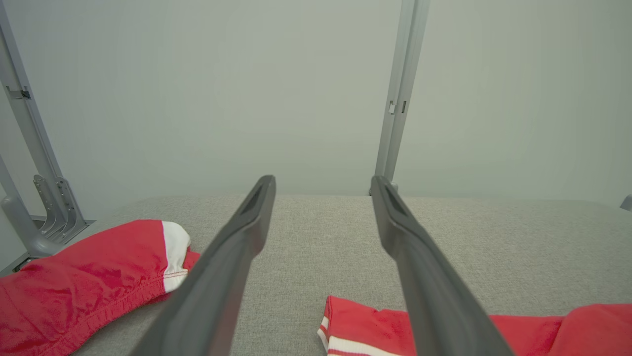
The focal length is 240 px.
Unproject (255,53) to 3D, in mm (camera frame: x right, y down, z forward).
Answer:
(-149, -293, 602)

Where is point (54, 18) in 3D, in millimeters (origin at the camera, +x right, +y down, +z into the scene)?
(-637, -372, 545)

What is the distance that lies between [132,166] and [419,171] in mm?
886

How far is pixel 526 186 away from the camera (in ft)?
2.632

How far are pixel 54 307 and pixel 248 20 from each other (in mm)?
614

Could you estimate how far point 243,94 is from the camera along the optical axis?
64.1 cm

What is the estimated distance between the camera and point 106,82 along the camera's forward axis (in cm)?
61.6

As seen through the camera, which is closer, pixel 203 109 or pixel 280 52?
pixel 280 52

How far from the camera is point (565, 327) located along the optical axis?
0.689 feet

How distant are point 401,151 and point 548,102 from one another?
449 mm

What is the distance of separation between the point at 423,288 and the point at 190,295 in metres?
0.058

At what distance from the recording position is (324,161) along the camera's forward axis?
2.392 ft

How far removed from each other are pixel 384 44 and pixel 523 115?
0.480m

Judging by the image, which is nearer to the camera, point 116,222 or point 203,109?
point 116,222

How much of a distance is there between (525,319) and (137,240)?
16.43 inches

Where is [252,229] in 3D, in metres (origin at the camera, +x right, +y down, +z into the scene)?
(-0.020, 0.019, 0.078)

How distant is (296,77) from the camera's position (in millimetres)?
628

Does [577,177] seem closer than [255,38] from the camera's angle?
No

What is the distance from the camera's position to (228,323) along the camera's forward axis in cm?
6.4

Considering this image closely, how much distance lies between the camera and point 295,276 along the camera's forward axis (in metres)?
0.274

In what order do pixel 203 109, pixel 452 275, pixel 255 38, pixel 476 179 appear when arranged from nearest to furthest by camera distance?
pixel 452 275 → pixel 255 38 → pixel 203 109 → pixel 476 179

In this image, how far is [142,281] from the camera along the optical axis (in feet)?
0.736

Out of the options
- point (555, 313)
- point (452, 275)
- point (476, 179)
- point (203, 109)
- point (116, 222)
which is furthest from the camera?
point (476, 179)
